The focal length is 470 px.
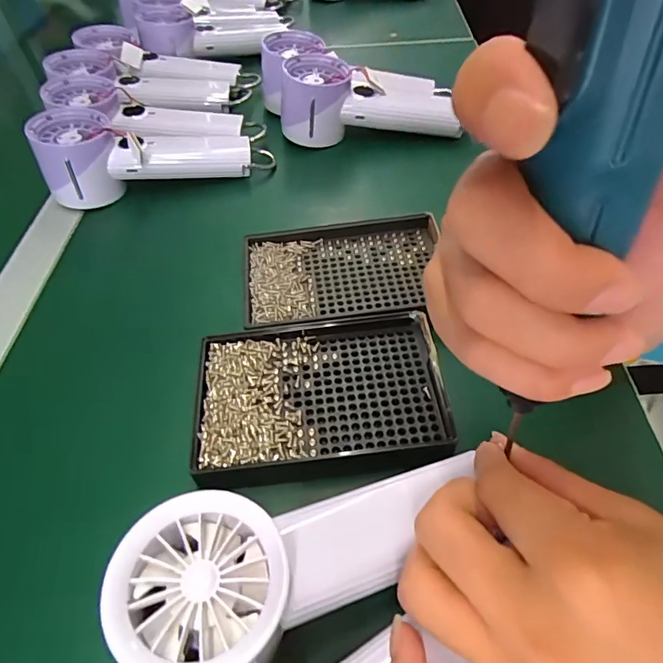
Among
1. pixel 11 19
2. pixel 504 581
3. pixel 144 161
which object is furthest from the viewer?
pixel 11 19

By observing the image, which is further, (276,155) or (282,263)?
(276,155)

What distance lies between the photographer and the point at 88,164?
0.39 meters

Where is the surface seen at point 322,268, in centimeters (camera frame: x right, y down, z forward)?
(-0.6, -4.5, 33.7)

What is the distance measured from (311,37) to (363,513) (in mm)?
475

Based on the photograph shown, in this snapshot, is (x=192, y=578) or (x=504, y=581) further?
(x=192, y=578)

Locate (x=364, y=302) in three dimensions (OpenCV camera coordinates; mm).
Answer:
(22, -19, 316)

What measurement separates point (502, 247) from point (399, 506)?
0.13 m

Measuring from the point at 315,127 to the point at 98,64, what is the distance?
0.25 meters

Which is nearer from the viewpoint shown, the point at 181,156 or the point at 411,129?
the point at 181,156

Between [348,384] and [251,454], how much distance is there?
0.224 feet

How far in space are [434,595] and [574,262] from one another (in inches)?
4.81

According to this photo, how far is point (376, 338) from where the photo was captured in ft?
0.97

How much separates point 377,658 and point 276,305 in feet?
0.66

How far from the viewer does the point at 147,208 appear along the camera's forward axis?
42.7 cm

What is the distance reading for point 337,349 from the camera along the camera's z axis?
11.47 inches

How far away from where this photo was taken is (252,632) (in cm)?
16.0

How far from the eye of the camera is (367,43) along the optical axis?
60.7 centimetres

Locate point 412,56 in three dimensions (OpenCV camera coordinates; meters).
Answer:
(0.107, -0.365, 0.625)

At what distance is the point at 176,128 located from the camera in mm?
441

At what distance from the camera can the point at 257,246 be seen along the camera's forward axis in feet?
1.15

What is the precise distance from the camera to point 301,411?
0.27m

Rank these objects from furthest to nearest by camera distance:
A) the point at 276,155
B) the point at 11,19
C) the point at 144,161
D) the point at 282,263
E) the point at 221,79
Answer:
the point at 11,19 > the point at 221,79 > the point at 276,155 > the point at 144,161 > the point at 282,263
